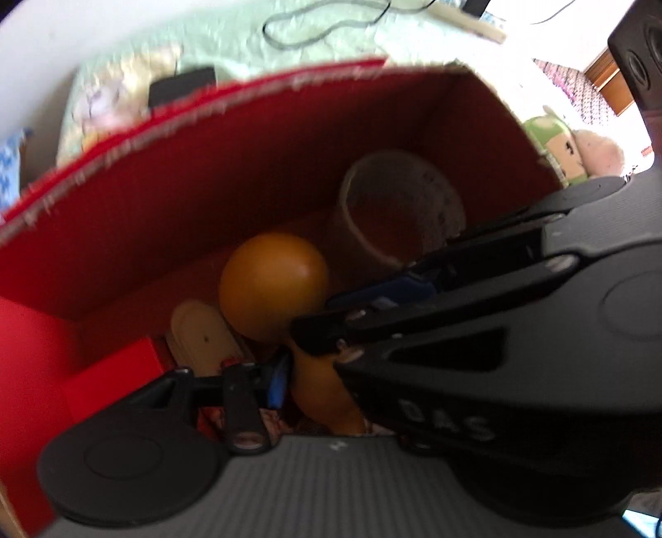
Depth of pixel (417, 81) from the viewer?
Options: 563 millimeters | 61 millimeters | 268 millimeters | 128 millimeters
128 millimeters
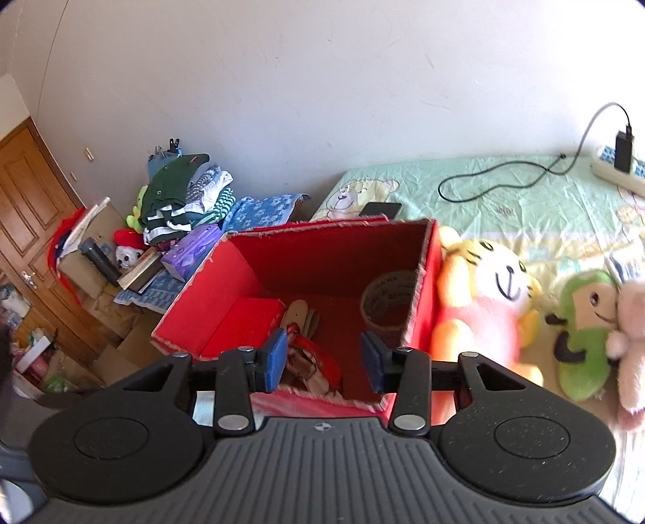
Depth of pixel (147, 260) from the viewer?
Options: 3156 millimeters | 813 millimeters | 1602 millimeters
813 millimeters
